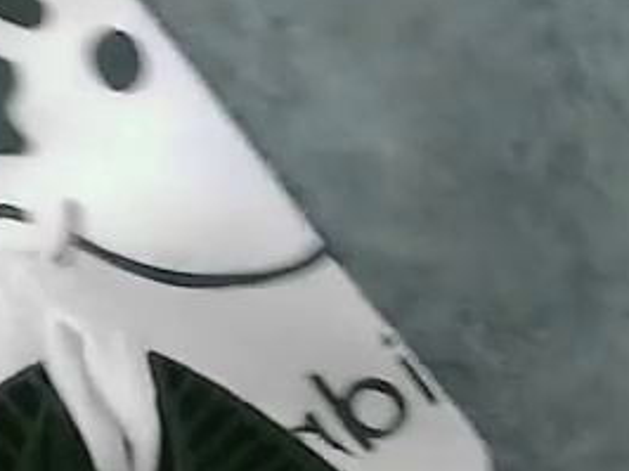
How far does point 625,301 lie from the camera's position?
239 mm

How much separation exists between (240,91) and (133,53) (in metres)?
0.022

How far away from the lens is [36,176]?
178 mm

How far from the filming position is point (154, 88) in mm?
192

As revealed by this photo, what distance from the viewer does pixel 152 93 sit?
0.628 ft

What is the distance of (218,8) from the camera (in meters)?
0.196

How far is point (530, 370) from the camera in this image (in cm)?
23.1

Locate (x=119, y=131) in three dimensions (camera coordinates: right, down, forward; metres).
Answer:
(-0.035, -0.019, 0.189)

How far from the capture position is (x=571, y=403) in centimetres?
23.6

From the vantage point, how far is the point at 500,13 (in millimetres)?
219

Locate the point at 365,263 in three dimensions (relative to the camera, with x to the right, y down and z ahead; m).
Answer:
(0.010, 0.006, 0.214)

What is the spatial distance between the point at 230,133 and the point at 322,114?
2.0 cm

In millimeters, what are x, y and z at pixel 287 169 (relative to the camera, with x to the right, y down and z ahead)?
(-5, -13, 205)

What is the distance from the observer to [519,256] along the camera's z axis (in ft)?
0.745
